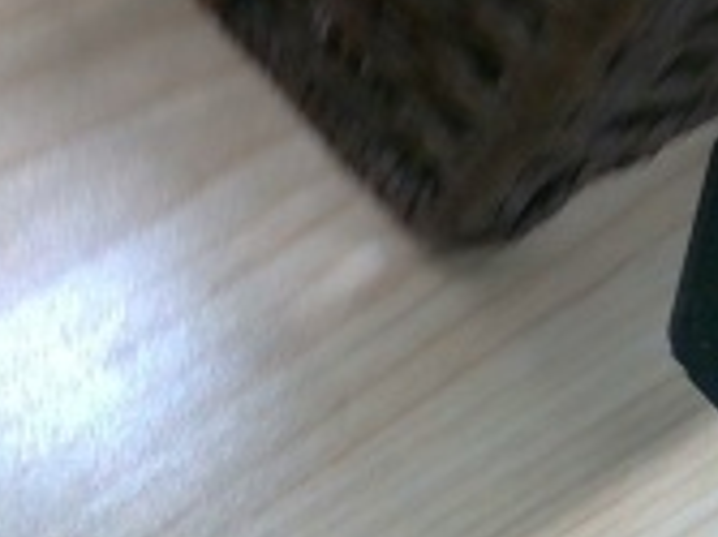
1. Measure how far point (569, 100) and point (195, 393) are from each other. Give it in millimetres. Return JSON.
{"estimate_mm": 64}
2. Measure how far point (139, 418) and point (277, 225) are from each other. Give it in millimetres. Return JSON.
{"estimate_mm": 37}
3. Measure how far point (230, 500) and point (561, 509) are from each other. Give it in millimetres. Return JSON.
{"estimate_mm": 46}
4. Okay, how far behind point (569, 100) does point (561, 509) sit in millimetres? Return JSON.
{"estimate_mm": 28}
